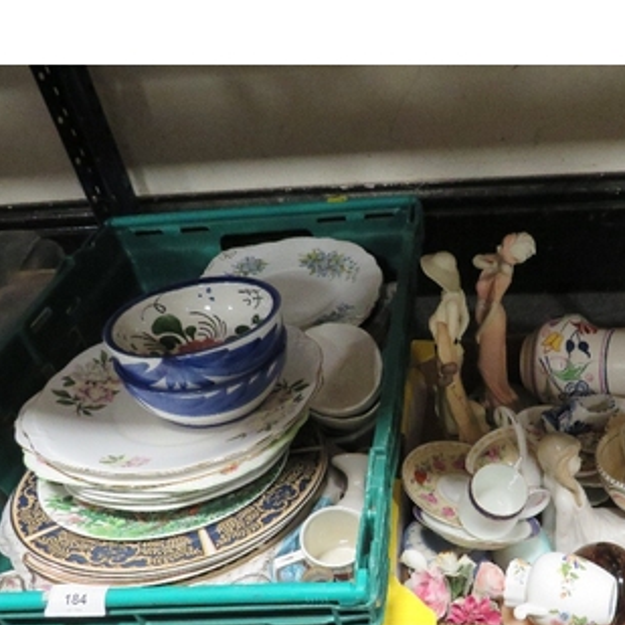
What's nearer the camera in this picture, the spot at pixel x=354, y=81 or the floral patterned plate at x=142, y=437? Pretty sure it's the floral patterned plate at x=142, y=437.
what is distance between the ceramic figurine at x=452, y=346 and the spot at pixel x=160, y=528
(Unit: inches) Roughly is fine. I get 13 inches.
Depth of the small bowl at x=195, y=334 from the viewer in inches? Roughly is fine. That's 42 inches.
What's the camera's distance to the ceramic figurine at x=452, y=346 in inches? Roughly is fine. About 45 inches from the camera.
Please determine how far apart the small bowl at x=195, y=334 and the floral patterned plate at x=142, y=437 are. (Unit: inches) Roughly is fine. Just about 4 inches.
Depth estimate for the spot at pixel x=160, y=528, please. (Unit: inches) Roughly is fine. Roughly 41 inches.
